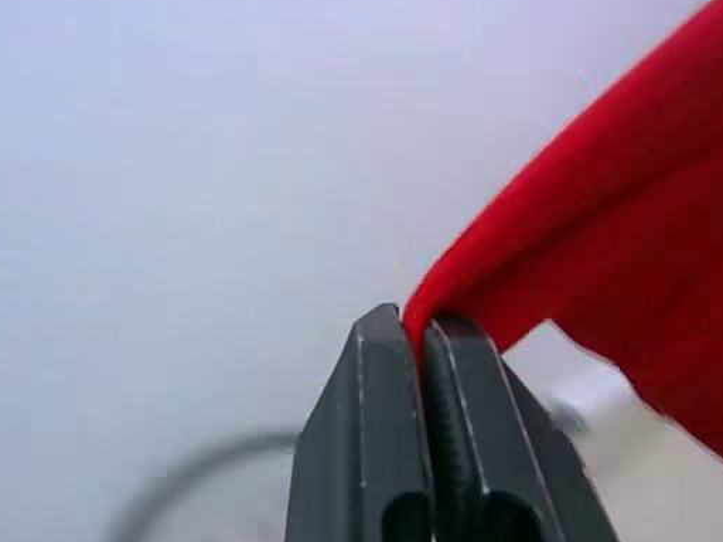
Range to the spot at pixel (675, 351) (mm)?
~125 millimetres
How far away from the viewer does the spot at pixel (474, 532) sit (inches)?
~2.5 inches
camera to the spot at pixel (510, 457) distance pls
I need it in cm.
~6.4 centimetres
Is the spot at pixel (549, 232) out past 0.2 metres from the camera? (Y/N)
N
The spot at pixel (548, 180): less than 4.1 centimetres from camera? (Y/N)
N
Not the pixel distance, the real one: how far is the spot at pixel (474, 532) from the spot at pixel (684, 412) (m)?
~0.097 metres
